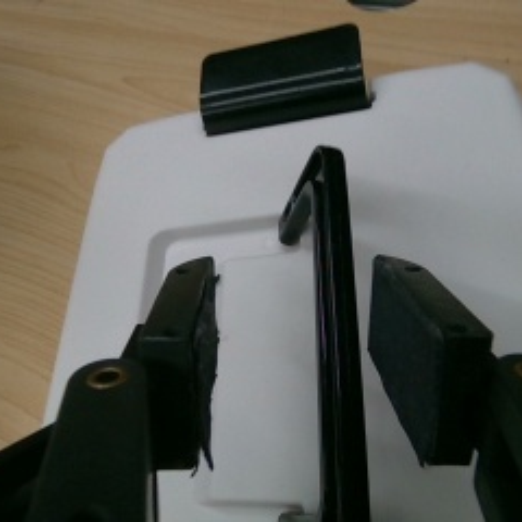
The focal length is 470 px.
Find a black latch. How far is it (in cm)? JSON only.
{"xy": [283, 77], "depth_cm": 18.4}
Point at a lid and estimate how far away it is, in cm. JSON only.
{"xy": [470, 164], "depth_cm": 16.5}
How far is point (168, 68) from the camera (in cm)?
27.1
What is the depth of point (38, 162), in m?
0.267
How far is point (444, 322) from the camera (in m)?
0.073
